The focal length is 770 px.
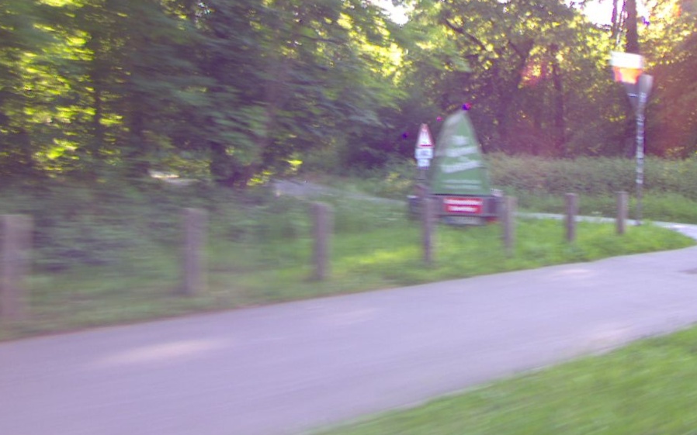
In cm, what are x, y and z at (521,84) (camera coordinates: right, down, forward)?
(900, -666, 3992)

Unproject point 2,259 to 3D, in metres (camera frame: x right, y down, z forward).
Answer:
(-3.44, 0.40, 7.64)

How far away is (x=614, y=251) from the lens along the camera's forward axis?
38.6 ft

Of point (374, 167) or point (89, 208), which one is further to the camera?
point (374, 167)

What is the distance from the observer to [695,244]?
522 inches

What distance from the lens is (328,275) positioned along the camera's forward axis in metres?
8.33

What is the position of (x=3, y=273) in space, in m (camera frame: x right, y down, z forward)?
(-2.77, 0.43, 6.17)

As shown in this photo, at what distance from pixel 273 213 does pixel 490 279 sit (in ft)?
11.4

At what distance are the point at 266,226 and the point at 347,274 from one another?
2421mm

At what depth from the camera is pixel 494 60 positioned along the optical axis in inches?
1411

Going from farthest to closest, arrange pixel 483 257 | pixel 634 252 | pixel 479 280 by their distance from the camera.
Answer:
pixel 634 252, pixel 483 257, pixel 479 280

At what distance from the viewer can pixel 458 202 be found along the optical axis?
13.3 m

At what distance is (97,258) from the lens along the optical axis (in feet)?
25.7

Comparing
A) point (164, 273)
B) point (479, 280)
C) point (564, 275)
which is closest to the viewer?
point (164, 273)

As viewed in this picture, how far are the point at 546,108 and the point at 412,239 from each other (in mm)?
28447

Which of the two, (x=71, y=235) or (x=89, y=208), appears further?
(x=89, y=208)

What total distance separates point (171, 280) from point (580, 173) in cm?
1816

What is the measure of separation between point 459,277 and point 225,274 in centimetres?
276

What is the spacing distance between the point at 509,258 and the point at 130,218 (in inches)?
191

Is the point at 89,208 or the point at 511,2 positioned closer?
the point at 89,208

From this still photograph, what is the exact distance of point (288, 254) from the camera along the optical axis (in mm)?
9243

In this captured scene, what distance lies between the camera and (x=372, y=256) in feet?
29.8

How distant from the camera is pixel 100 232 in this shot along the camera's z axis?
7975 mm
